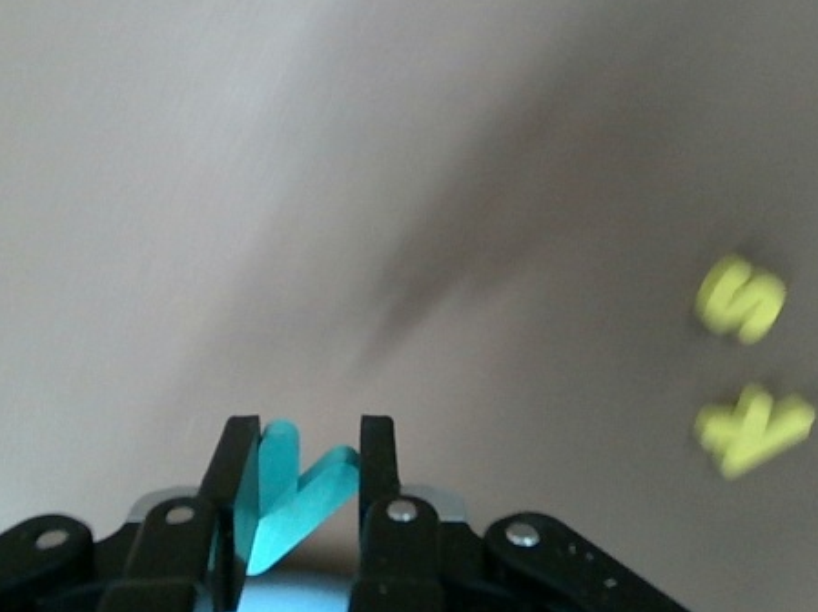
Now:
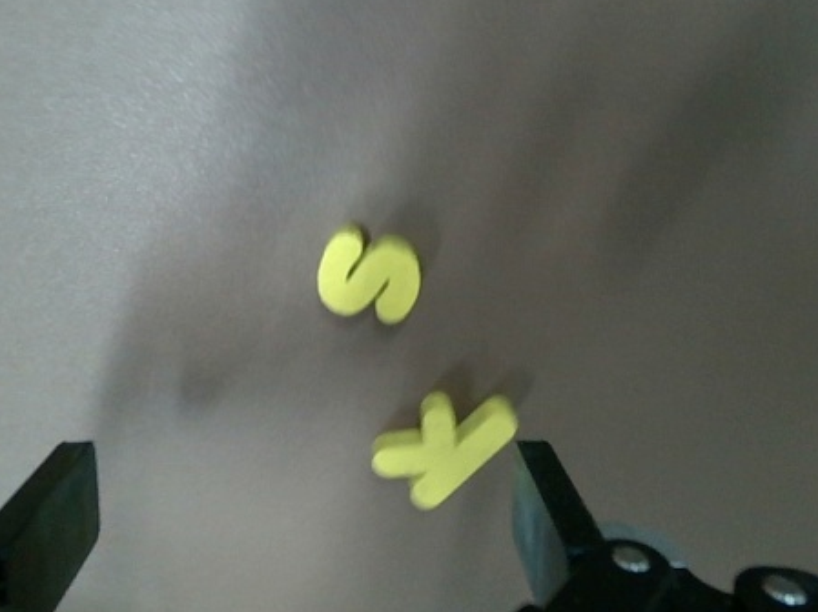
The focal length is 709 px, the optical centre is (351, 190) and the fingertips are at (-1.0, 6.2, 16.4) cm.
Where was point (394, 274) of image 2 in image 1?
[764, 305]
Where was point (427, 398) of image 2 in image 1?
[749, 385]
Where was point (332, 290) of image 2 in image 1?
[716, 310]
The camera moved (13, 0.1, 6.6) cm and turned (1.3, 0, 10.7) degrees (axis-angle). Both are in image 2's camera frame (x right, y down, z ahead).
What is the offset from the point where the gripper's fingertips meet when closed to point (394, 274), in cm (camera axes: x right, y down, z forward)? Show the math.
In image 1: (764, 305)
Lens distortion: small
Corrected for the turn = (764, 305) rotated by (-1.3, 0, -10.7) degrees = (781, 242)
Parallax in x = 781 - 394 = 387 px
Pixels from centre = 781 - 351 = 430 px
Depth = (focal length * move right - pixels from centre * move ahead) / parallax = (709 * 13 - 430 * 6.6) / 387 = (9217 - 2838) / 387 = 6379 / 387 = 16.5 cm
Right of the camera = (x - centre x) * depth / focal length = (394 - 351) * 16.5 / 709 = 1.0 cm
Down from the camera = (y - centre y) * depth / focal length = (274 - 190) * 16.5 / 709 = 2.0 cm
From the fingertips = (right, down, depth) - fingertips = (1.0, 2.0, 16.5) - (-1.0, 6.2, 16.4) = (2.0, -4.2, 0.1) cm
Is that point where the fingertips would close? no
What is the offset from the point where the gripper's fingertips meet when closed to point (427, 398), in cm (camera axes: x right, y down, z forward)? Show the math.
In image 1: (749, 385)
Lens distortion: small
Corrected for the turn = (749, 385) rotated by (-1.3, 0, -10.7) degrees = (782, 324)
Parallax in x = 782 - 427 = 355 px
Pixels from centre = 782 - 351 = 431 px
Depth = (focal length * move right - pixels from centre * move ahead) / parallax = (709 * 13 - 431 * 6.6) / 355 = (9217 - 2844.6) / 355 = 6372.4 / 355 = 18.0 cm
Right of the camera = (x - centre x) * depth / focal length = (427 - 351) * 18.0 / 709 = 1.9 cm
Down from the camera = (y - centre y) * depth / focal length = (398 - 190) * 18.0 / 709 = 5.3 cm
From the fingertips = (right, down, depth) - fingertips = (1.9, 5.3, 18.0) - (-1.0, 6.2, 16.4) = (2.9, -0.9, 1.6) cm
Is that point where the fingertips would close? no
